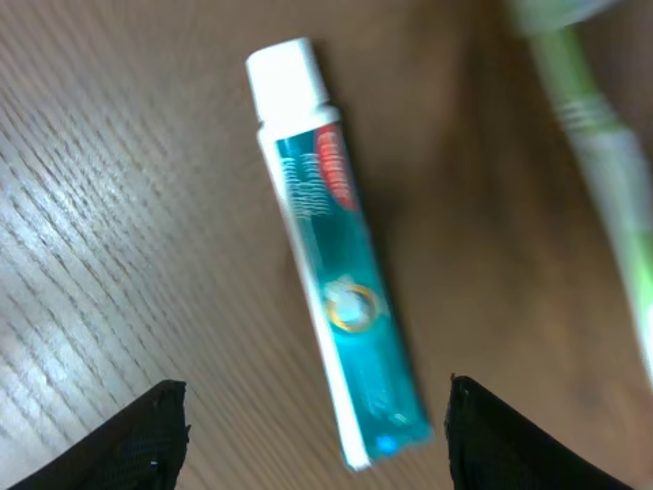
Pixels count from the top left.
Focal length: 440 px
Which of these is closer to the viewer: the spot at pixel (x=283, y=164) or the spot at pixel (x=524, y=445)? the spot at pixel (x=524, y=445)
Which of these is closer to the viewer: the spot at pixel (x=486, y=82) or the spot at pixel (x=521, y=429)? the spot at pixel (x=521, y=429)
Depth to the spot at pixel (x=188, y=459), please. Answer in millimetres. ~161 millimetres
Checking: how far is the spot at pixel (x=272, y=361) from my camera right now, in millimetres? ~156 millimetres
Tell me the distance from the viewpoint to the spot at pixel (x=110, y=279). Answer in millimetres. ~141 millimetres
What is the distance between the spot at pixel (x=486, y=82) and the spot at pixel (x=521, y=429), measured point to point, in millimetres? ~109 millimetres
